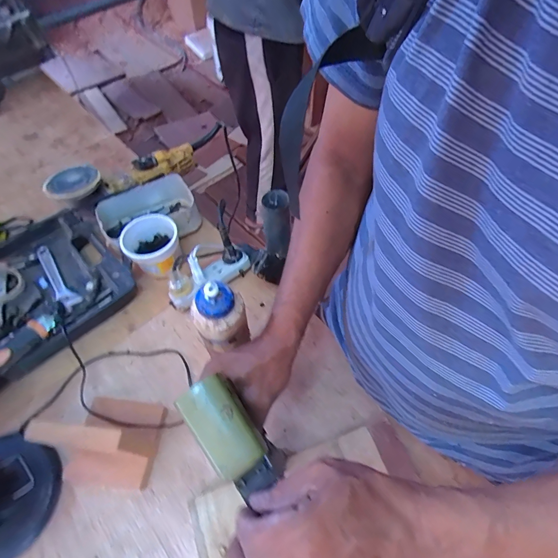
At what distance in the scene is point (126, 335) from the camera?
0.55 meters

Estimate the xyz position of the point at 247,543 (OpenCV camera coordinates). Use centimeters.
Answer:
(-2.1, 17.6, 22.5)

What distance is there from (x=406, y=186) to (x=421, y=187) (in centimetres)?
1.2

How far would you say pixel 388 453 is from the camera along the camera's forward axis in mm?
454

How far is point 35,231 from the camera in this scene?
670 millimetres

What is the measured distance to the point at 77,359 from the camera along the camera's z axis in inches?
21.09

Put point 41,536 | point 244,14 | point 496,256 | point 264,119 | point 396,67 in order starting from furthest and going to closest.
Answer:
point 264,119 → point 244,14 → point 41,536 → point 396,67 → point 496,256

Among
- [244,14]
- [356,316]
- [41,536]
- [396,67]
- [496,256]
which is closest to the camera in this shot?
[496,256]

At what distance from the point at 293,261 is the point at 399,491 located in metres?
0.23

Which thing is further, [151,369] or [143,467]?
[151,369]

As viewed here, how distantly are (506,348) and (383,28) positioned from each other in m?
0.22

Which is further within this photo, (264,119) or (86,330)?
(264,119)

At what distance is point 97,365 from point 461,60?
56.4 centimetres

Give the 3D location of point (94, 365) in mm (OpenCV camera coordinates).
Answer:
(-282, 133, 527)

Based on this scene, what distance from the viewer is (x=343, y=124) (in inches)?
13.76

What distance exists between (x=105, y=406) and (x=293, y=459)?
0.27 metres

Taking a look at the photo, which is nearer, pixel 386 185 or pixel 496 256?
pixel 496 256

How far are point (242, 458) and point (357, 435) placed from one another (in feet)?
0.81

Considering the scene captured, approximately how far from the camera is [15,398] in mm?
512

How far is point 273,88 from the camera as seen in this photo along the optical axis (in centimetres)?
104.6

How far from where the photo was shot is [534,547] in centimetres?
20.3

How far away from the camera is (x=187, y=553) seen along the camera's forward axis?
39.9 cm

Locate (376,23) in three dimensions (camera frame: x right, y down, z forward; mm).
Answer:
(63, -165, 226)
